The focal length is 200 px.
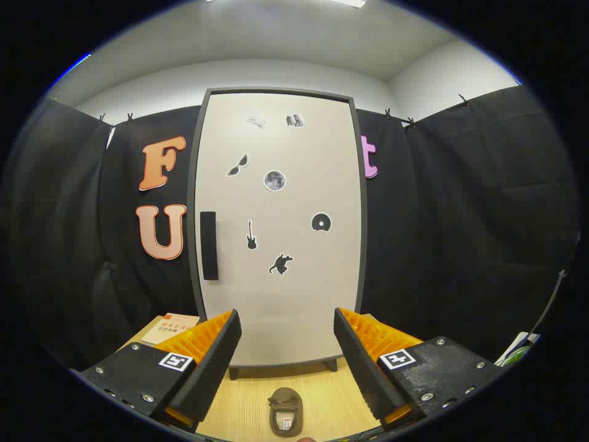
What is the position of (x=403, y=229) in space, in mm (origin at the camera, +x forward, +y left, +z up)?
(1036, -626, -52)

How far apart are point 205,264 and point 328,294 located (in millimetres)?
267

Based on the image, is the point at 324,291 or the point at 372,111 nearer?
the point at 324,291

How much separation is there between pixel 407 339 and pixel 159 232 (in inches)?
41.64

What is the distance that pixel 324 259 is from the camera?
15.98 inches

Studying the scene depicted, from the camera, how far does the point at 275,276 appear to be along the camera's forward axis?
0.39 m

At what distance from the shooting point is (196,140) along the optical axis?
14.12 inches

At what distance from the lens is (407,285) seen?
1015 mm

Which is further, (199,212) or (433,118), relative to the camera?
(433,118)

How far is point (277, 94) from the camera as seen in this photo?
0.39 metres

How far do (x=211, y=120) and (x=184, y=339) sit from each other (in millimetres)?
450

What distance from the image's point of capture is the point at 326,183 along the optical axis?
1.328 feet

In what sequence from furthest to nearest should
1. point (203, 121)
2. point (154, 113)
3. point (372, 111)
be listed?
point (372, 111) > point (154, 113) > point (203, 121)

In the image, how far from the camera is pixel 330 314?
1.352 feet

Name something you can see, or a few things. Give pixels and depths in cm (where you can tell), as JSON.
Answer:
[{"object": "tall shoe cabinet", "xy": [280, 294], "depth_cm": 39.2}, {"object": "brown shoe", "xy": [285, 412]}]

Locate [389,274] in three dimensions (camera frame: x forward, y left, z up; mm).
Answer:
(1025, -546, -341)

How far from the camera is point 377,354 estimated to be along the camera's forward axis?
0.07m

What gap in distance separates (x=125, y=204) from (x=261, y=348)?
3.434 ft
